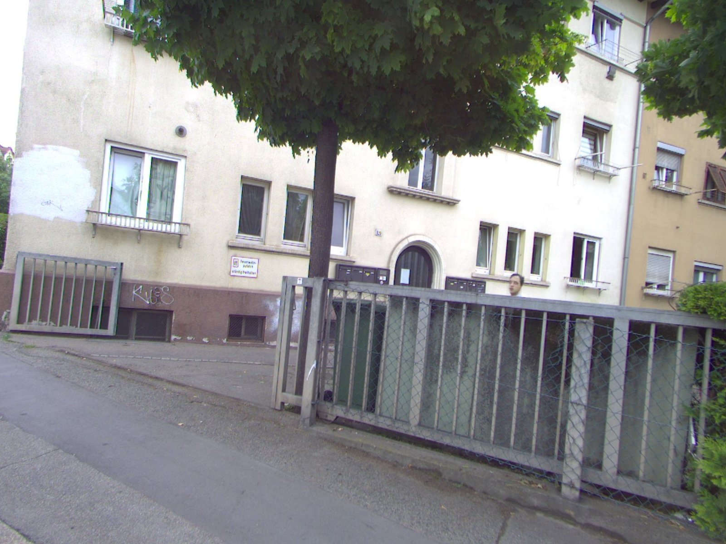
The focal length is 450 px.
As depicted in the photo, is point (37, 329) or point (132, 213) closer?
point (37, 329)

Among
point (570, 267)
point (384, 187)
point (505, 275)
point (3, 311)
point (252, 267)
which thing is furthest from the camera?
point (570, 267)

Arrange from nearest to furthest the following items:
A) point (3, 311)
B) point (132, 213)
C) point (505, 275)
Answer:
1. point (3, 311)
2. point (132, 213)
3. point (505, 275)

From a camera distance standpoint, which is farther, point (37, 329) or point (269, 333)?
point (269, 333)

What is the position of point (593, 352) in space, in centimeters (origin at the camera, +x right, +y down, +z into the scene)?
(142, 48, 281)

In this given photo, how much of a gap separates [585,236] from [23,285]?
1229 cm

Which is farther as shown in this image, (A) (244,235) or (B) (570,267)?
(B) (570,267)

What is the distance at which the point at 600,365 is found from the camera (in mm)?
3006

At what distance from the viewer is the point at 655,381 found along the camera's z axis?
2.83 meters

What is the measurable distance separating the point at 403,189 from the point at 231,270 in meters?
3.81

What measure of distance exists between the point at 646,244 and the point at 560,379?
12098 mm

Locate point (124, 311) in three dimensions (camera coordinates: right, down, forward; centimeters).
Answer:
(-397, 62, 728)

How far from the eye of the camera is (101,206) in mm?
6931

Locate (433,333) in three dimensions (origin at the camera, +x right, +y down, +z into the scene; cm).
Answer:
(55, 47, 355)

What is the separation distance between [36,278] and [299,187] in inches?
174

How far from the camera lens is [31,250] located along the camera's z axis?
6.49 m

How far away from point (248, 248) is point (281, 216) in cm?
86

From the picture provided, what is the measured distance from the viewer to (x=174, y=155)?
7.42 metres

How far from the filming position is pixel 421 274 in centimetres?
1128

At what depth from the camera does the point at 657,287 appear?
1340cm

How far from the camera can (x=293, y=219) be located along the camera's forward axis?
891 cm

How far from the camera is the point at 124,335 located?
7229 millimetres

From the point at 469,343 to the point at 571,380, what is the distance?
0.72 m
